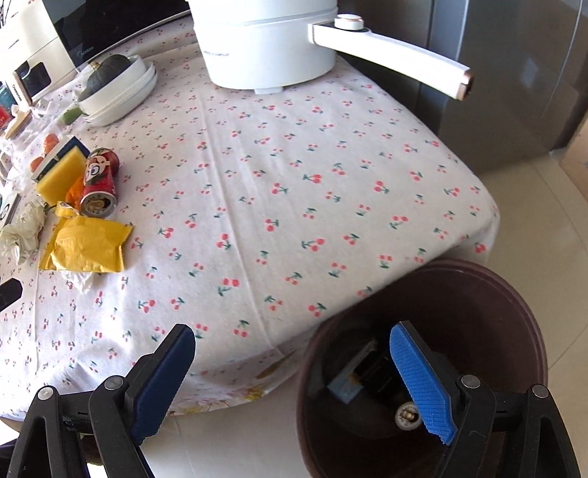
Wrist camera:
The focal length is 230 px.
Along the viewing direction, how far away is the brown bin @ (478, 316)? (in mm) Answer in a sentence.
In camera coordinates, the brown bin @ (478, 316) has a depth of 255 millimetres.
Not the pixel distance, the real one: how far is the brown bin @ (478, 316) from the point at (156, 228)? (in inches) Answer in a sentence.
Taking depth into account, the brown bin @ (478, 316) and the point at (156, 228) are 14.8 inches apart.
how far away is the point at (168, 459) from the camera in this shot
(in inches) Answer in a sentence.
The camera sees the point at (168, 459) at a depth of 14.7 inches.
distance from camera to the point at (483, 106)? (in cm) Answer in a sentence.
The point at (483, 106) sits 35.8 centimetres from the camera.
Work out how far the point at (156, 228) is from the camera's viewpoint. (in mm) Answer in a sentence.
The distance between the lens and the point at (156, 228) is 245 millimetres.
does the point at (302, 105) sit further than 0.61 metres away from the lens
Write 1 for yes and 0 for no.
0
